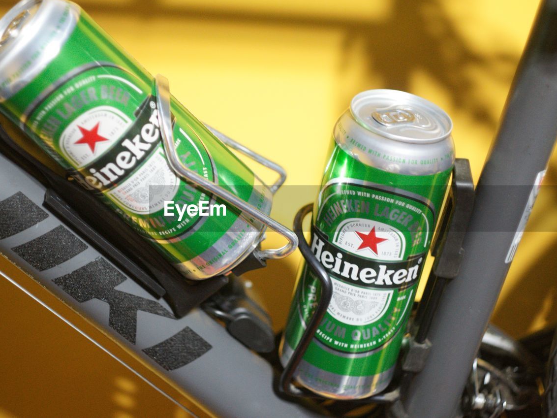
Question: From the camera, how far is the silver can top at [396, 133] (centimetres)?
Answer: Roughly 43.0 centimetres.

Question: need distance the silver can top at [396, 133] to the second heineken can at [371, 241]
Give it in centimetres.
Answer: That's roughly 5.9 centimetres.

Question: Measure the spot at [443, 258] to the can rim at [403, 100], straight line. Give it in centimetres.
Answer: Around 9.0 centimetres, point to point.

